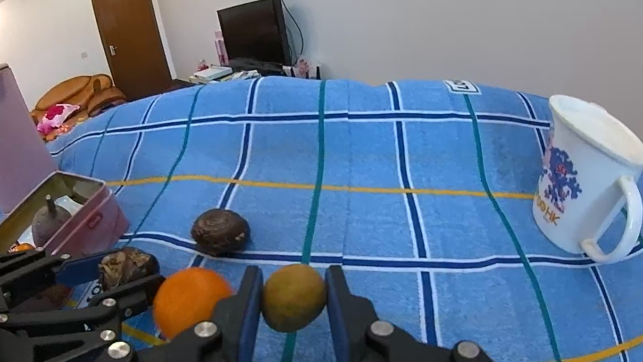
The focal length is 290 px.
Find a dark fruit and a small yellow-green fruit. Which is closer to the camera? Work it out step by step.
Dark fruit: pixel (219, 231), depth ≈ 19.0 cm
Small yellow-green fruit: pixel (295, 290), depth ≈ 10.5 cm
Depths: 10.5 < 19.0
Answer: small yellow-green fruit
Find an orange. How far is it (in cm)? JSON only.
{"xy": [187, 297], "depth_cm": 13.3}
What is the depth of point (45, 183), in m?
0.258
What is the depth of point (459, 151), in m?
0.229
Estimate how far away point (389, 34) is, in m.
1.116
